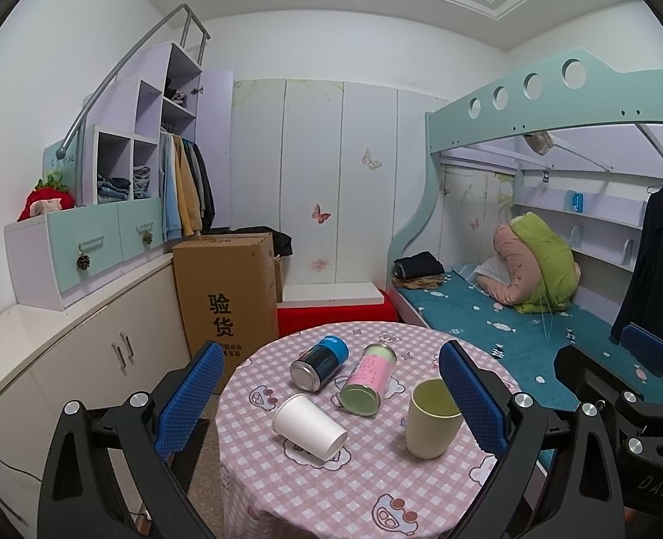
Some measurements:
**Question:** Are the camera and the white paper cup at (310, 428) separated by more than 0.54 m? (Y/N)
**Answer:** N

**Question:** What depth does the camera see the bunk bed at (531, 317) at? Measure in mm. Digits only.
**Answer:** 1237

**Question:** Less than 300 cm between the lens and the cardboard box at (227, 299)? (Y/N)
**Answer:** Y

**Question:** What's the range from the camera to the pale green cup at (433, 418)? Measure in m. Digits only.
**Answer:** 0.264

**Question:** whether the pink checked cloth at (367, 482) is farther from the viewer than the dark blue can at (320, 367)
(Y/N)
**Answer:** N

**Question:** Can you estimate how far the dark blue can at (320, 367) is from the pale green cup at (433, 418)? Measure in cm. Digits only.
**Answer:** 22.6

